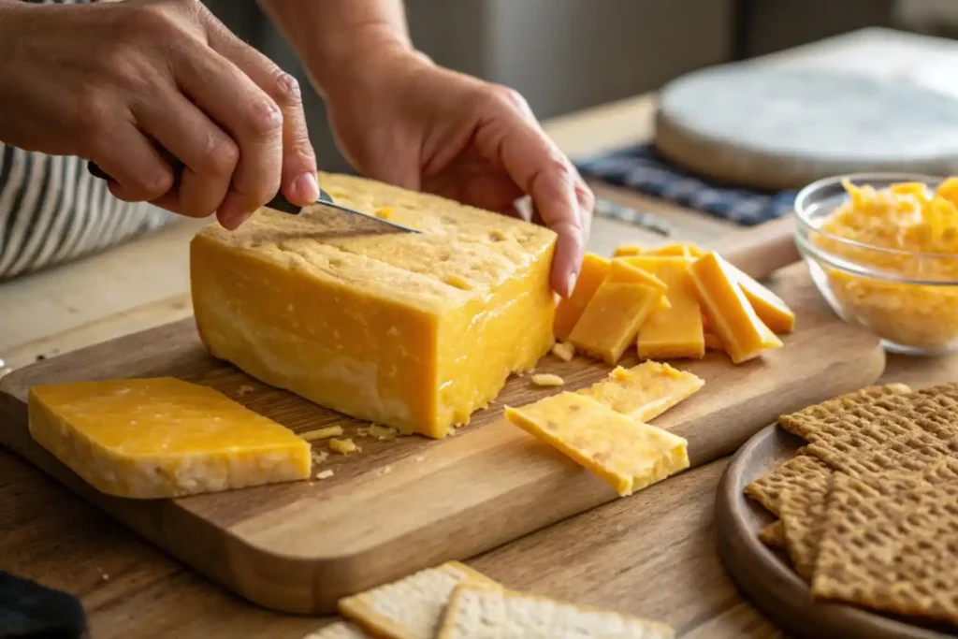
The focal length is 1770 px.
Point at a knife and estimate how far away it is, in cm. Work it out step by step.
Pixel: (296, 210)
Opposite edges: (86, 164), (416, 230)
Span in the image = sqrt((416 - 86)**2 + (230 - 164)**2) = 337 px
Physical span ~ 17.0 cm
Distance from the camera = focal length * physical span / span in the image = 1770 * 17.0 / 337 = 89.3 cm
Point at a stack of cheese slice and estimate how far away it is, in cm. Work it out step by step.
Pixel: (670, 308)
Opposite edges: (560, 302), (794, 315)
Span in the image = sqrt((794 - 560)**2 + (315 - 302)**2) = 234 px
Physical span ~ 12.1 cm
Distance from the camera = focal length * physical span / span in the image = 1770 * 12.1 / 234 = 91.5 cm
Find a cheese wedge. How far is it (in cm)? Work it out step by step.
Pixel: (380, 303)
Opposite edges: (193, 291), (552, 314)
Span in the image = sqrt((552 - 193)**2 + (314 - 291)**2) = 360 px
Physical span ~ 17.4 cm
Distance from the camera = focal length * physical span / span in the image = 1770 * 17.4 / 360 = 85.5 cm
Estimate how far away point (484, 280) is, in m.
0.847
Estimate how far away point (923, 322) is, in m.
0.919
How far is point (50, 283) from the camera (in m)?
1.041
